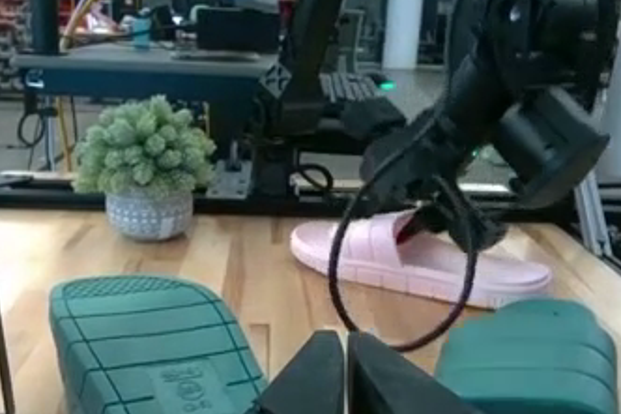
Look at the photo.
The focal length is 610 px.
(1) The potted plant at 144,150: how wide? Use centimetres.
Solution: Around 11.9 cm across.
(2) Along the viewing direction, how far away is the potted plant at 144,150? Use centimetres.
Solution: It's roughly 60.2 cm from the lens.
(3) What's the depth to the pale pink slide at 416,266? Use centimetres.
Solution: Maybe 55.9 cm.
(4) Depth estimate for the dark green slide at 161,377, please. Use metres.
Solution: The dark green slide at 161,377 sits about 0.308 m away.
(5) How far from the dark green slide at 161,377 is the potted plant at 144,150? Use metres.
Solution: That's roughly 0.346 m.
